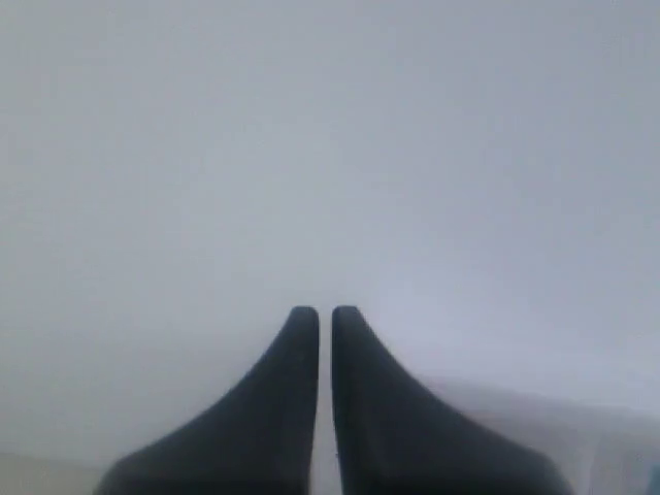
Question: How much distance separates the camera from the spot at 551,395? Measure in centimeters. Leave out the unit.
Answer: 56.5

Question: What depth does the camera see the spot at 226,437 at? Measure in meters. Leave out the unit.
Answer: 0.063

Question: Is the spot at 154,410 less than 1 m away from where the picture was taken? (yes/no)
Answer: yes

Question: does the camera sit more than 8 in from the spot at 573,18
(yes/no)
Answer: yes

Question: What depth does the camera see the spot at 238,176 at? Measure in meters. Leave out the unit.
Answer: 0.526

